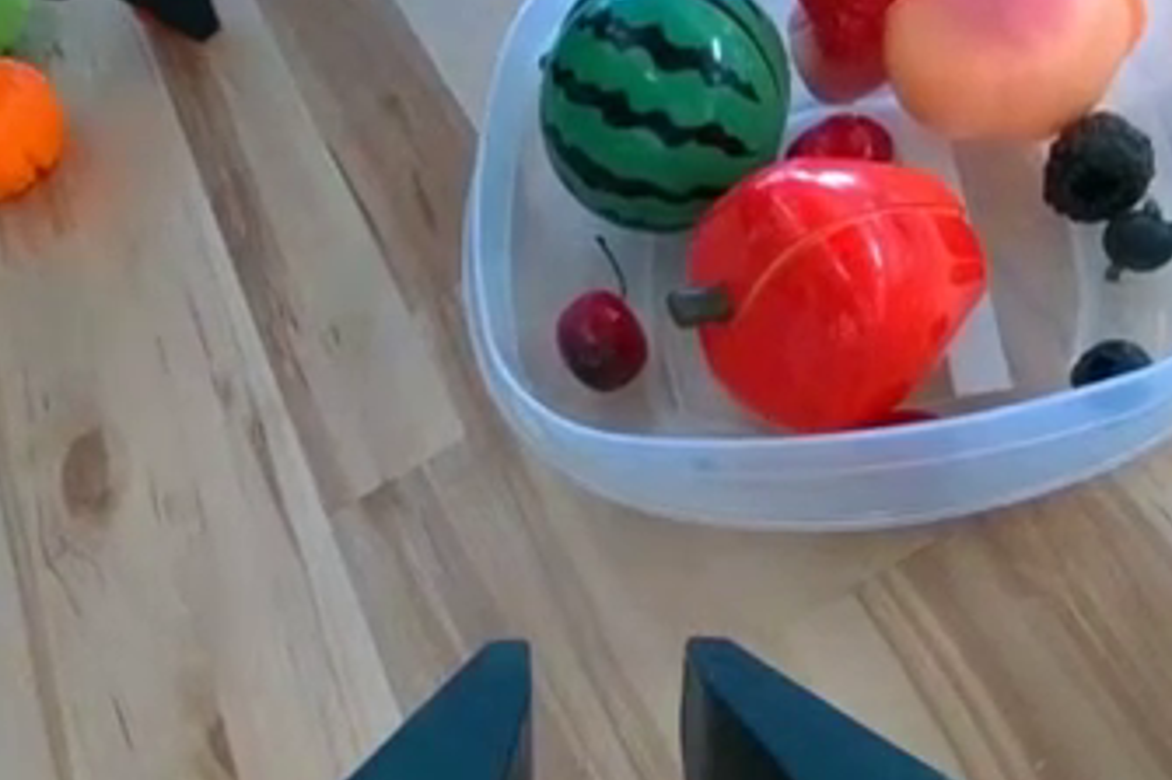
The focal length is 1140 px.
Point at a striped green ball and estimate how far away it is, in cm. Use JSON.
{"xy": [662, 92], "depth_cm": 27.2}
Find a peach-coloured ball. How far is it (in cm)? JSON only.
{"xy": [998, 29], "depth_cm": 25.6}
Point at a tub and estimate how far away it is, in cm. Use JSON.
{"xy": [1033, 295], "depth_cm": 27.1}
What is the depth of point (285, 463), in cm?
32.4
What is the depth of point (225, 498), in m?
0.324
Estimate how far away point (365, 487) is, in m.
0.310
